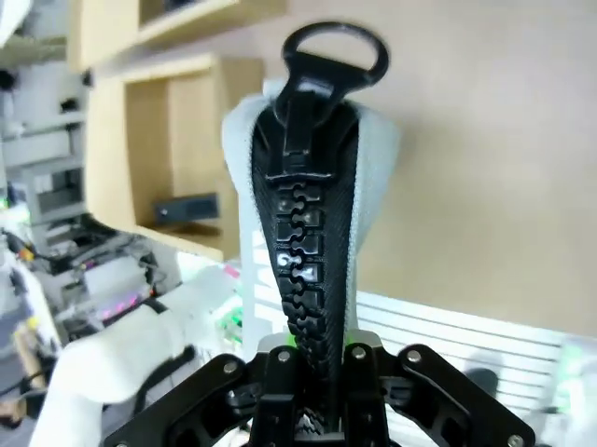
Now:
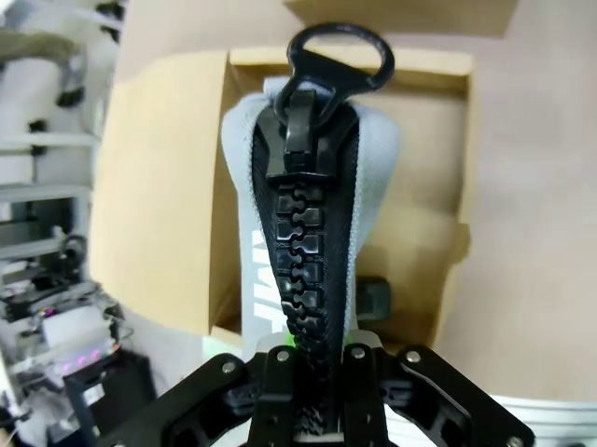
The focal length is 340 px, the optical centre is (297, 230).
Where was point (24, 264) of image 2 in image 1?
[68, 226]
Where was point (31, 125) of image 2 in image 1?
[62, 104]
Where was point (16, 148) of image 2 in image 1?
[51, 126]
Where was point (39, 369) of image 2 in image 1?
[82, 316]
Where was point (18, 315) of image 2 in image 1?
[61, 268]
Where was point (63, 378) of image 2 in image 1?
[103, 322]
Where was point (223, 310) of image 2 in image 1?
[144, 218]
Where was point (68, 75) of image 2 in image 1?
hidden
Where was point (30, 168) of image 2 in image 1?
[67, 142]
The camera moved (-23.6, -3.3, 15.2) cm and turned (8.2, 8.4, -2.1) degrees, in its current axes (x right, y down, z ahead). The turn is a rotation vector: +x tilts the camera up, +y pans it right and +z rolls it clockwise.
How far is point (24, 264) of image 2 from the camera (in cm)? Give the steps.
In image 1: (68, 226)
Lens distortion: too large to triangulate
Depth ≈ 176.5 cm
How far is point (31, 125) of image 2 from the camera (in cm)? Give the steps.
In image 1: (62, 104)
Lens distortion: too large to triangulate
Depth ≈ 191.7 cm
